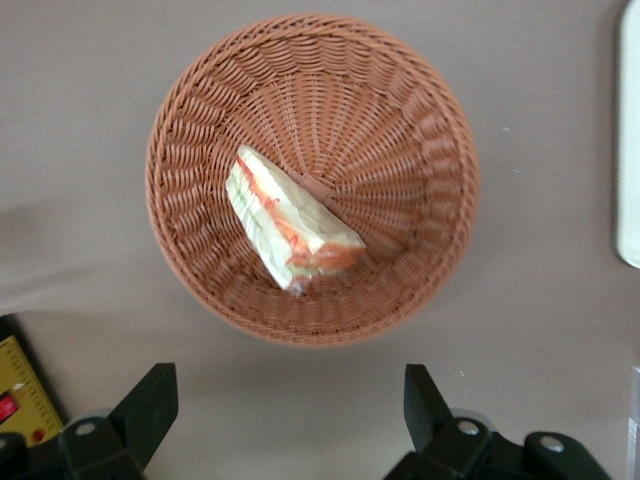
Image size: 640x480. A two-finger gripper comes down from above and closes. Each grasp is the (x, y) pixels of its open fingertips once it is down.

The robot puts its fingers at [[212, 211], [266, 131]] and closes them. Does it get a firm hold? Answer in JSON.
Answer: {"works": false, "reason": "slips"}

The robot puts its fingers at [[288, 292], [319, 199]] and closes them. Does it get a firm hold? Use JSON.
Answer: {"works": true}

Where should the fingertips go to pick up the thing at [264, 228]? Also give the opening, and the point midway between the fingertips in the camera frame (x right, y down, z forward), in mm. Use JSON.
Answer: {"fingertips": [[258, 281], [329, 199]], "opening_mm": 90, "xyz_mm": [-24, -2, 306]}

